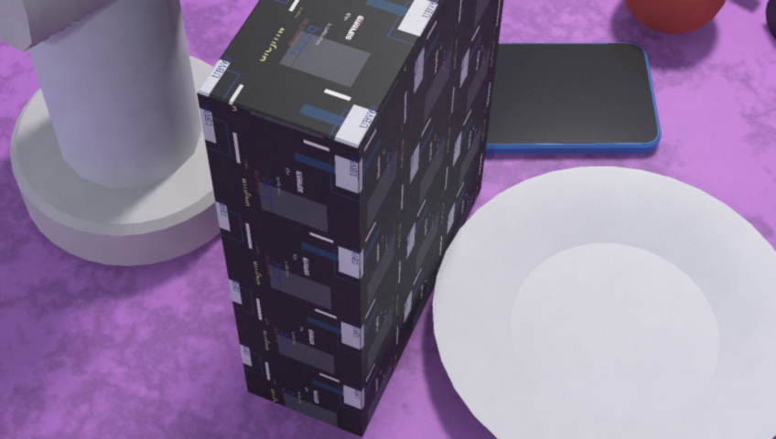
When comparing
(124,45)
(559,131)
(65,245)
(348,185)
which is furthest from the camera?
(559,131)

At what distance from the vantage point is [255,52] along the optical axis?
43.5 cm

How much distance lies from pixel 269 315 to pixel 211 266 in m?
0.121

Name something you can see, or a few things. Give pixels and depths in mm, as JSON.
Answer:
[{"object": "plate", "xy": [610, 311], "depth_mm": 627}]

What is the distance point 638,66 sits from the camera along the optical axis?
2.346ft

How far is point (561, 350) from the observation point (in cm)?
61.4

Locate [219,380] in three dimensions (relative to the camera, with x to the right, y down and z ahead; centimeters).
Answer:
(-8.1, 7.7, 60.8)

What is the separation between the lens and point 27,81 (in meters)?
0.714

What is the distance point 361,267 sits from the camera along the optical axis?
0.473m

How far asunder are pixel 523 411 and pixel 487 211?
0.110m

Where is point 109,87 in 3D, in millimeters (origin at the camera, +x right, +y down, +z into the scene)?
(-125, -59, 568)

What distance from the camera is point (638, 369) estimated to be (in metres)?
0.609

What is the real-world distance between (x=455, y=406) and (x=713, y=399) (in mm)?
121

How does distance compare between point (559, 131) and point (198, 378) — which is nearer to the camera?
point (198, 378)

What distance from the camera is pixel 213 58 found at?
2.382ft

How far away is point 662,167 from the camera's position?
2.245ft

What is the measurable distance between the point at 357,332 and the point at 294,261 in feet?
0.148

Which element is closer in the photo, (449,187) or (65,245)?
(449,187)
